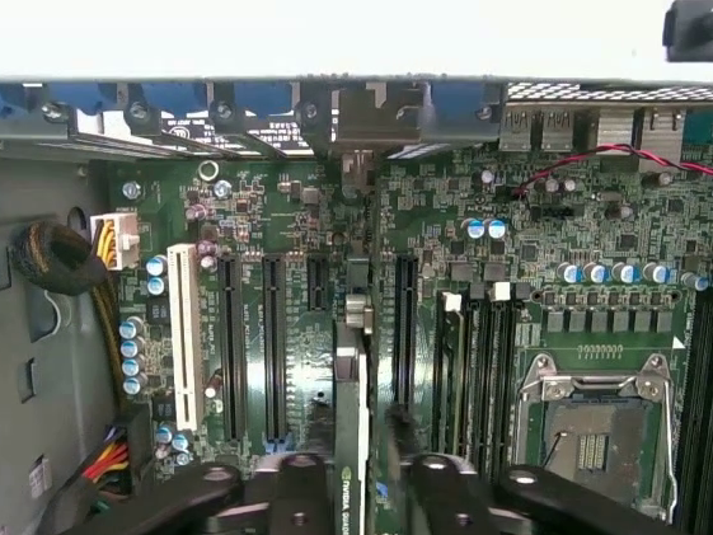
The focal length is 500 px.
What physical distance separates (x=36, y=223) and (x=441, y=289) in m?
0.169

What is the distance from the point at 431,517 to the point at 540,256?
0.174 m

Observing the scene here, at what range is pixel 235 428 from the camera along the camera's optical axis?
0.791 feet

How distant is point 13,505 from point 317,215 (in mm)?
159

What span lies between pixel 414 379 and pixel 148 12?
20.1cm

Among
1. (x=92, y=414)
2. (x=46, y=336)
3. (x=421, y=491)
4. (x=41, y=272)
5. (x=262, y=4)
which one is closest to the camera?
(x=262, y=4)

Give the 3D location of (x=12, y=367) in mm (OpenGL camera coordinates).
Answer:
(-119, -35, -166)

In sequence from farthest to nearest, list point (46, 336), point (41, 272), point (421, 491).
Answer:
1. point (46, 336)
2. point (41, 272)
3. point (421, 491)

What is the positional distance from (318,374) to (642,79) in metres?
0.190

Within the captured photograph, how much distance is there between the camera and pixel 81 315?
21.2 centimetres

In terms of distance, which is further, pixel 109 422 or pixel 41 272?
pixel 109 422

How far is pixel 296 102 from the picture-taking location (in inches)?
4.52

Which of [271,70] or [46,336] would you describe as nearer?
[271,70]

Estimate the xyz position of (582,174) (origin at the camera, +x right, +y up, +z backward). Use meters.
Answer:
(0.103, 0.042, -0.231)

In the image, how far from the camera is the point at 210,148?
0.593 feet

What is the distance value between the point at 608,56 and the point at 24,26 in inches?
3.50

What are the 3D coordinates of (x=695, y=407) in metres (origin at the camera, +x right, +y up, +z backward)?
(0.166, -0.069, -0.250)

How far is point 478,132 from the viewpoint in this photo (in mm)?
119

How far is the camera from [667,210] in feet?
0.773

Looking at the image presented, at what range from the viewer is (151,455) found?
9.26 inches

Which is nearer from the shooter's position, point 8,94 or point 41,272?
point 8,94

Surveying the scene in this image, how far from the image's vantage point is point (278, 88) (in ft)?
0.345

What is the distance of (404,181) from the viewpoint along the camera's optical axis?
0.229 meters
